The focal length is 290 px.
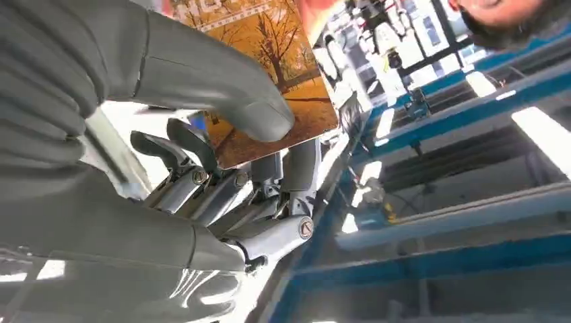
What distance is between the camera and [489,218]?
78.36 inches

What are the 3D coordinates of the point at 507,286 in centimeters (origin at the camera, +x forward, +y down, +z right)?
(171.1, 73.0, 131.4)

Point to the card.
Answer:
[272,73]

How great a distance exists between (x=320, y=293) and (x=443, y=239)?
1043 millimetres

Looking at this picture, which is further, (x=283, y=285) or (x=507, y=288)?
(x=283, y=285)

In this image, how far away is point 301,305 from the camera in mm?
2376

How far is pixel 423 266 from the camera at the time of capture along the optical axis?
208.1 cm

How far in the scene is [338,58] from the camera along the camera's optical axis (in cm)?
202.9

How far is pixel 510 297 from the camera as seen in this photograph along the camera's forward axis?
1.66 metres

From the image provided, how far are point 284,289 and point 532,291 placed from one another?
1.63 meters

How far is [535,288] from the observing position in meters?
1.63

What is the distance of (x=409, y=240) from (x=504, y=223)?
62.6 cm

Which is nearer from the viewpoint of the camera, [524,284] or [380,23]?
[524,284]

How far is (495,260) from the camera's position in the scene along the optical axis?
1.87 metres

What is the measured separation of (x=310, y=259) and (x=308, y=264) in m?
0.06

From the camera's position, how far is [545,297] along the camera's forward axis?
157.4 cm

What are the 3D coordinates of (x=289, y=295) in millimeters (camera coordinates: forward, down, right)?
(2400, 1094, 25)
